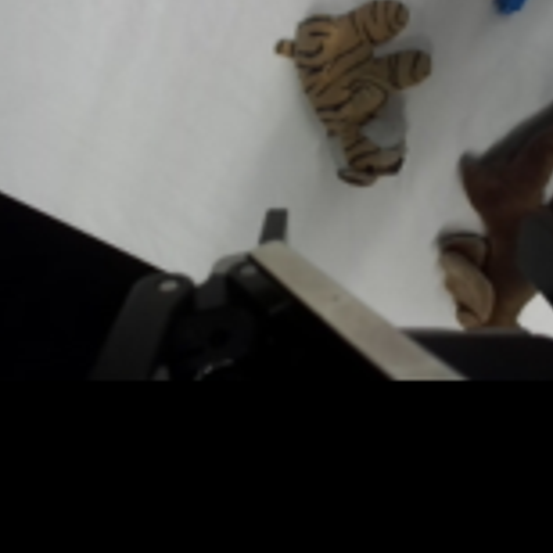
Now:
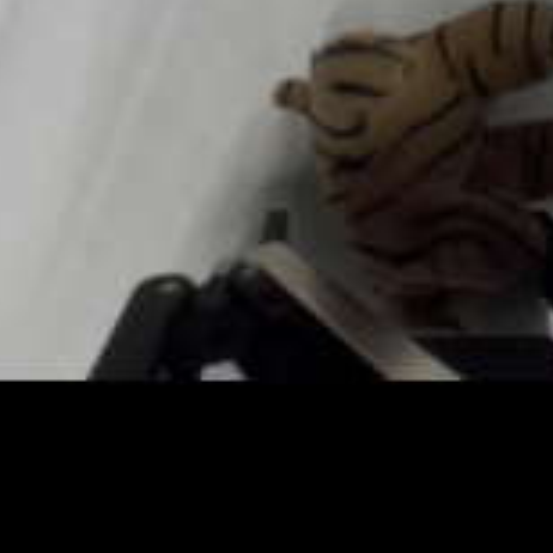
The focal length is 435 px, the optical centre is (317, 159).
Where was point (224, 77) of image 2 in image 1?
[249, 39]
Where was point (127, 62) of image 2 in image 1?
[202, 33]
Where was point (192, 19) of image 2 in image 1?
[232, 11]
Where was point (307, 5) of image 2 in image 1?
[288, 2]
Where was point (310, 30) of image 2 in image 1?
[290, 15]
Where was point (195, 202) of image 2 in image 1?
[237, 103]
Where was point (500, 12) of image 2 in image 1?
[376, 4]
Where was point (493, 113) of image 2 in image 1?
[376, 50]
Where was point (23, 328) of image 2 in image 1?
[154, 171]
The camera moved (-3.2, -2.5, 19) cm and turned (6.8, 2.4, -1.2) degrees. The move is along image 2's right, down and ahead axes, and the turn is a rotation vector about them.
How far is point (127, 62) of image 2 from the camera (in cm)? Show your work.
Same point in image 1: (202, 33)
Lens distortion: small
Corrected for the turn = (202, 33) rotated by (-6.8, -2.4, 1.2) degrees = (188, 84)
Parallax in x = 188 - 127 = 61 px
Pixels from centre = 188 - 317 = -129 px
Depth = (focal length · move right - pixels from centre · move ahead) / parallax = (435 · (-3.2) - (-129) · 19) / 61 = (-1392 - (-2451)) / 61 = 1059 / 61 = 17.4 cm
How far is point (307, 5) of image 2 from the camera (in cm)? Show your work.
Same point in image 1: (288, 2)
Lens distortion: small
Corrected for the turn = (288, 2) rotated by (-6.8, -2.4, 1.2) degrees = (274, 57)
Parallax in y = 57 - 5 = 52 px
Pixels from centre = 57 - 159 = -102 px
Depth = (focal length · move down - pixels from centre · move ahead) / parallax = (435 · (-2.5) - (-102) · 19) / 52 = (-1087.5 - (-1938)) / 52 = 850.5 / 52 = 16.4 cm
